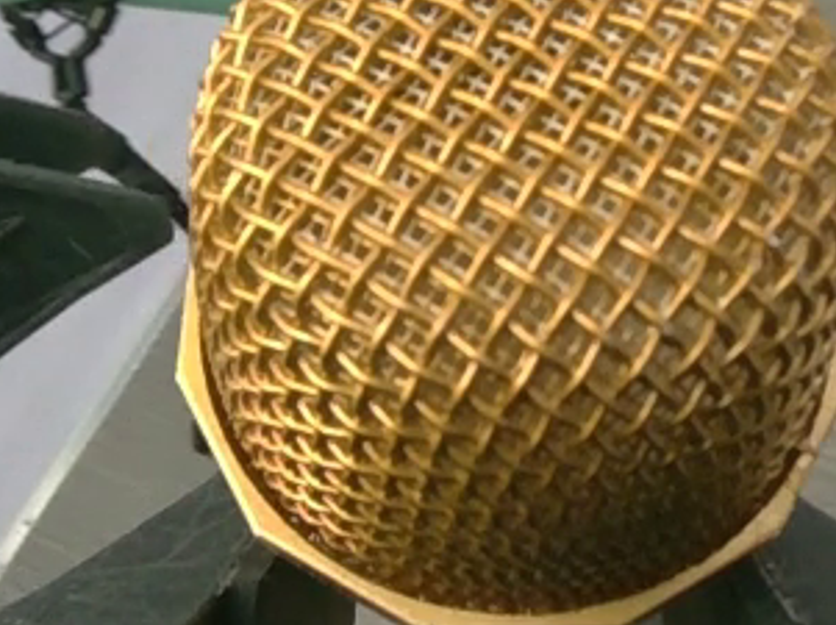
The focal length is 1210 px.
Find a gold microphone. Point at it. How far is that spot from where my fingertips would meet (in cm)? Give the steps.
Where the fingertips would meet: at (513, 425), depth: about 14.9 cm
Gold microphone: at (523, 187), depth: about 7.5 cm
Ahead = object depth - fingertip depth = 7.5 - 14.9 = -7.4 cm
Right of the fingertips: about 0.2 cm
Down from the fingertips: about -2.4 cm
Distance = sqrt(ahead^2 + right^2 + down^2) = sqrt((-7.4)^2 + 0.2^2 + (-2.4)^2) = 7.8 cm
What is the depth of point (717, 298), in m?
0.077
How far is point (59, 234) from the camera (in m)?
0.281
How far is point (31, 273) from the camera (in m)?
0.279
